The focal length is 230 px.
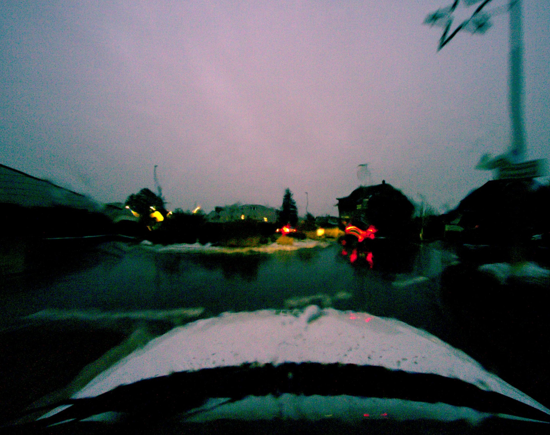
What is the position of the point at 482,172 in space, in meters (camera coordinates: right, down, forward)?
(4.08, -0.88, 4.30)

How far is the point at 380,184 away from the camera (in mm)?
55476

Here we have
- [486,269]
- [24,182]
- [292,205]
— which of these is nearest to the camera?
[486,269]

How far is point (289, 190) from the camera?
261 feet

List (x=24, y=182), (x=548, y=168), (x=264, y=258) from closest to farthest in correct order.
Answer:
(x=548, y=168) < (x=264, y=258) < (x=24, y=182)

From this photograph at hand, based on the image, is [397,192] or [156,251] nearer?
[156,251]

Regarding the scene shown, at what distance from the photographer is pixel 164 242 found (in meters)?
14.3

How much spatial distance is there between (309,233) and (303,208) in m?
34.3

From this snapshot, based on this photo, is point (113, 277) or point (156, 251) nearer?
point (113, 277)

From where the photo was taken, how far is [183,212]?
1447cm

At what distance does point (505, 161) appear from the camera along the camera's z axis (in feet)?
13.7

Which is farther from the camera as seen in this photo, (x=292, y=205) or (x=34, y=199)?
(x=292, y=205)

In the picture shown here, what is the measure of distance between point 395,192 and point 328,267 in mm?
29645

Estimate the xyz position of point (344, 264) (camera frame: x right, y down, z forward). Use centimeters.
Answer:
(248, 163, 795)

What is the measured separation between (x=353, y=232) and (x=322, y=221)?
3138 cm

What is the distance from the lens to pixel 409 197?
102 ft

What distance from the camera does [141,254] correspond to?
12047 mm

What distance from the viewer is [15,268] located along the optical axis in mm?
2520

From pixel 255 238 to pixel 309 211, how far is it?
40.0 meters

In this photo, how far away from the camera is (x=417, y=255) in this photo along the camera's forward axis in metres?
23.1

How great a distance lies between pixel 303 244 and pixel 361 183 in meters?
16.7

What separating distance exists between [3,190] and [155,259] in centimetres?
2180

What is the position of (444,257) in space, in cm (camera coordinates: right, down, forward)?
(1337, 314, 1731)
